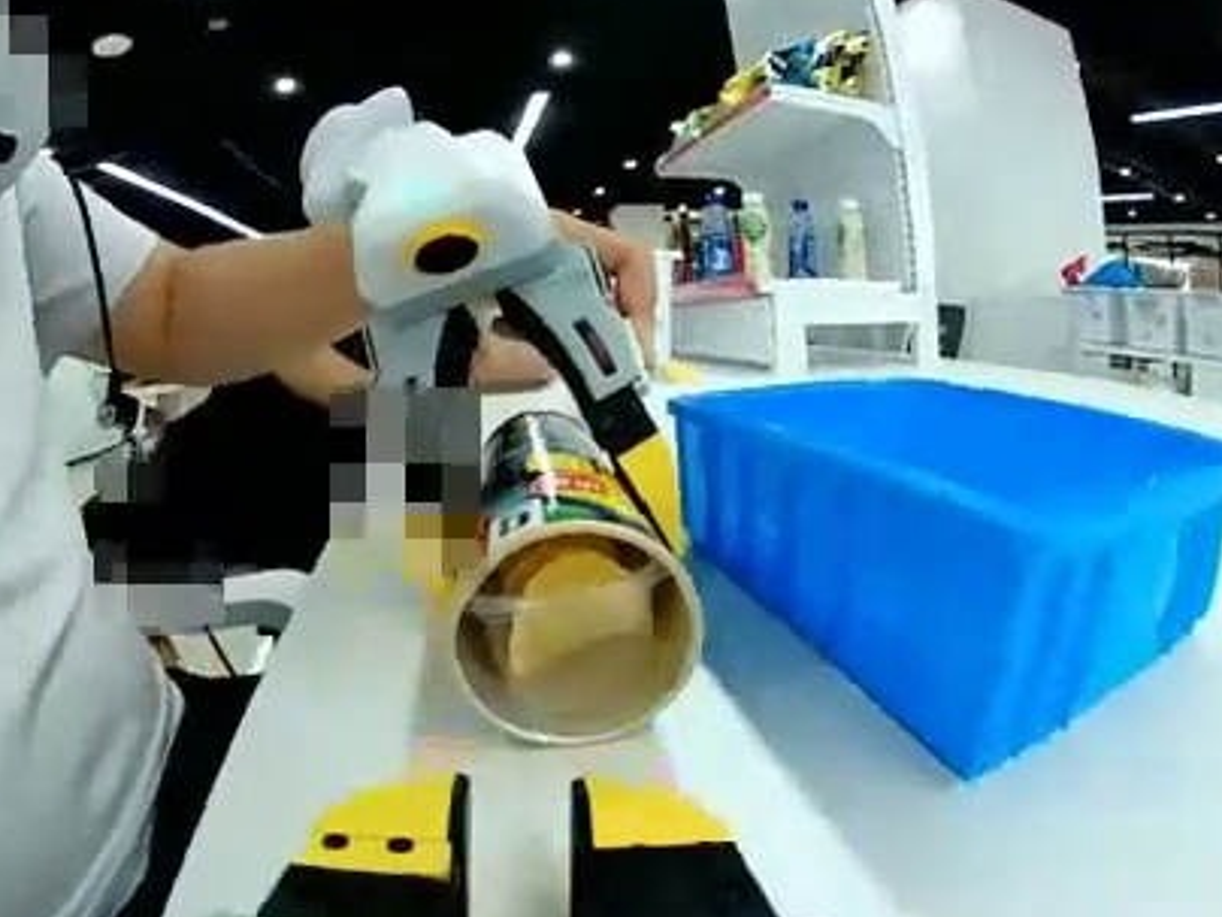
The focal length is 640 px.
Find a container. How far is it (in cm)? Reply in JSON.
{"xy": [576, 615], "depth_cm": 17.7}
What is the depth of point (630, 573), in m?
0.176
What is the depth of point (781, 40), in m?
1.269
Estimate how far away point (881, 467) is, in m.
0.152
